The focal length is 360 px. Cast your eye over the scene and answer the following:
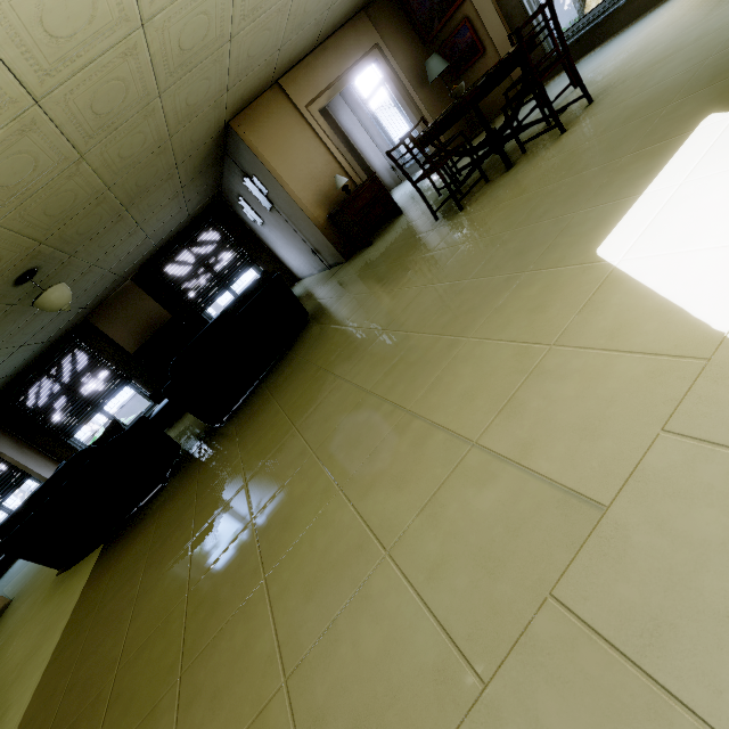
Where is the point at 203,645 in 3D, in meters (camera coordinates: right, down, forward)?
(-0.70, 1.22, 1.58)

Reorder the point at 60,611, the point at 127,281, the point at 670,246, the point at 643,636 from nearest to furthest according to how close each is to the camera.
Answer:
1. the point at 643,636
2. the point at 670,246
3. the point at 60,611
4. the point at 127,281

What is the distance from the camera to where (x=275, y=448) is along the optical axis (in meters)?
2.63

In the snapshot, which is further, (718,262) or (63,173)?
(63,173)

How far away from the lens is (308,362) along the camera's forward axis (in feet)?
12.0

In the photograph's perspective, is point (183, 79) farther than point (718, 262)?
Yes

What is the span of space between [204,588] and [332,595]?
1.02 metres

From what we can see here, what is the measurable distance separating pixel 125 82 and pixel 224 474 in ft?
11.5

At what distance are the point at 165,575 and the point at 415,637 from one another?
207 centimetres

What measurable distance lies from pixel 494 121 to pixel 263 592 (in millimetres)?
7896

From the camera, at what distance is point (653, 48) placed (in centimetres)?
328

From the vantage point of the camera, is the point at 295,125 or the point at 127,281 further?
the point at 127,281

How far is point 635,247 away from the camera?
151 centimetres

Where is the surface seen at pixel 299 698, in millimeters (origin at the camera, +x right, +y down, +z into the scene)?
(-196, 1000, 1091)

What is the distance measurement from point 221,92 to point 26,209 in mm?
2740

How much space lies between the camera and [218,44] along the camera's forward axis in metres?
3.82

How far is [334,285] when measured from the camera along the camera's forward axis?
19.1ft

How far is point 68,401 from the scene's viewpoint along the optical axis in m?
8.60

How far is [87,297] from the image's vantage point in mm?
7402

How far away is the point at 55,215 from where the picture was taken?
4051 mm

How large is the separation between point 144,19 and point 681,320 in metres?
4.03

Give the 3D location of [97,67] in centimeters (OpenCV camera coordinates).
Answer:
(-207, -230, 283)

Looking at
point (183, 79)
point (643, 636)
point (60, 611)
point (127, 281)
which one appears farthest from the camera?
point (127, 281)
